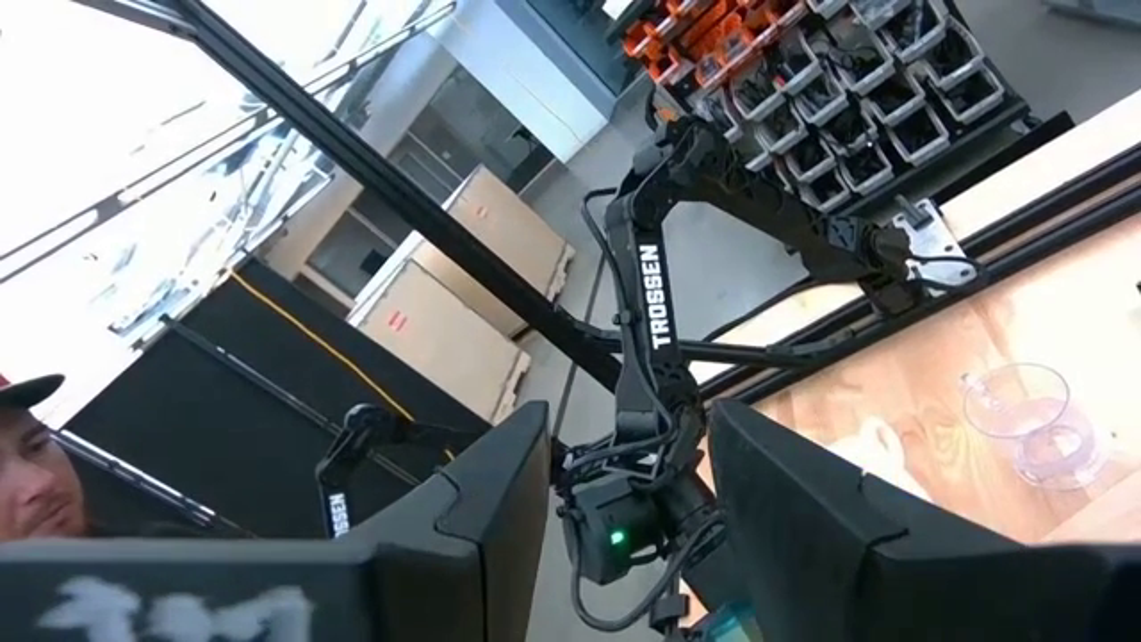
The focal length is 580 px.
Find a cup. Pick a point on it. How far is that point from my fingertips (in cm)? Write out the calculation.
Where the fingertips would meet: pixel (628, 422), depth ~ 10.9 cm
Cup: pixel (1020, 409), depth ~ 53.4 cm
Ahead = object depth - fingertip depth = 53.4 - 10.9 = 42.5 cm
Right of the fingertips ~ 40.8 cm
Down from the fingertips ~ 6.1 cm
Straight-line distance = sqrt(ahead**2 + right**2 + down**2) = sqrt(42.5**2 + 40.8**2 + 6.1**2) = 59.2 cm
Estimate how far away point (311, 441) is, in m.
2.367
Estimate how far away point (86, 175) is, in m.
2.657
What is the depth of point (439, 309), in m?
3.677
